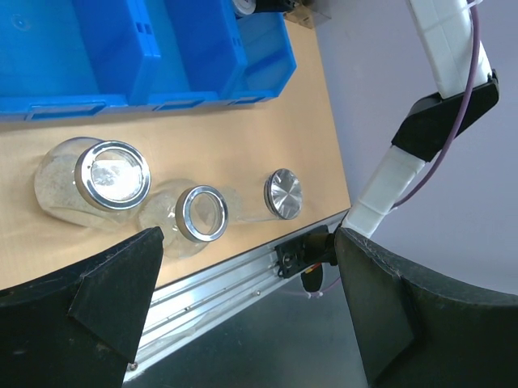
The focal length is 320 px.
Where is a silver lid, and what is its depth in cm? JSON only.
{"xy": [202, 210], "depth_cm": 38.1}
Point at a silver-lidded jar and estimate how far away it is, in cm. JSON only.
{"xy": [92, 182], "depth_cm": 28.4}
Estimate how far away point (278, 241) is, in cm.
64.1
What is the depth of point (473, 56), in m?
0.363
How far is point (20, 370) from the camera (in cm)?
6.6
